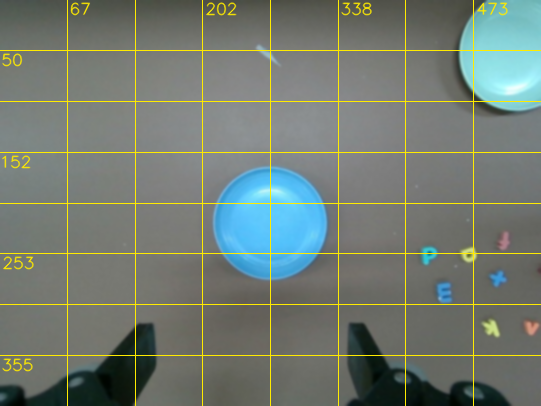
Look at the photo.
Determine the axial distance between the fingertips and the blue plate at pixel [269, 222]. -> 426 mm
